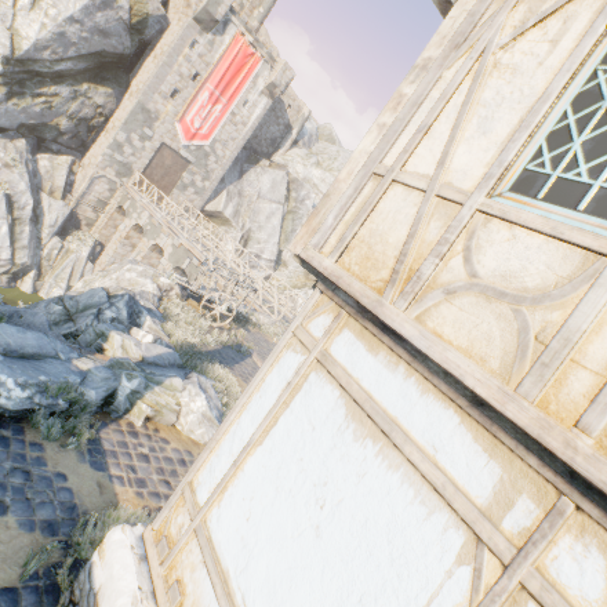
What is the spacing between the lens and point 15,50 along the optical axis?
22.9 metres

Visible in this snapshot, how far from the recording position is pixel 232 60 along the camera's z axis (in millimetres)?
30866

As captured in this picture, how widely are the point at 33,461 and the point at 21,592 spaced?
1696 millimetres

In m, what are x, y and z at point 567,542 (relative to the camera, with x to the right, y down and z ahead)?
(1.24, 1.11, 2.13)

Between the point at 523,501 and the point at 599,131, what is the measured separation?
214 cm

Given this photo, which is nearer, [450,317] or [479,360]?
[479,360]

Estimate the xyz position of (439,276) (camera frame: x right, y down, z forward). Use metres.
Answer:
(0.91, -0.19, 2.93)

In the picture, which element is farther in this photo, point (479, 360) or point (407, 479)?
point (407, 479)

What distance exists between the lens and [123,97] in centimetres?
2984

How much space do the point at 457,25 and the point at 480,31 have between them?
0.38 metres

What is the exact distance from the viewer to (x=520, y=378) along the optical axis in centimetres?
234

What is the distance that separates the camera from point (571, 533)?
83.8 inches

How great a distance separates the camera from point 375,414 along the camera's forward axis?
10.1 feet

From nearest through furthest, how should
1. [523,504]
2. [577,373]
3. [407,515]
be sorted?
[577,373] → [523,504] → [407,515]

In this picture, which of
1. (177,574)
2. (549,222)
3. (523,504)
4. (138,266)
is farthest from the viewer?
(138,266)

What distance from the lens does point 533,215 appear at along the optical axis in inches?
102

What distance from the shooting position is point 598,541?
6.73ft

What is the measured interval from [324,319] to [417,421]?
1.26 meters

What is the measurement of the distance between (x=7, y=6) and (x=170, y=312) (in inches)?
846

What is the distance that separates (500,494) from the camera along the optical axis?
2.40 meters

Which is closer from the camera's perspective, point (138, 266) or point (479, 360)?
point (479, 360)

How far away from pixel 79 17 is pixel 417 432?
30.5 metres

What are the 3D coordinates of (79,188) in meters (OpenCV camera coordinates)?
(-15.17, -7.90, 29.74)
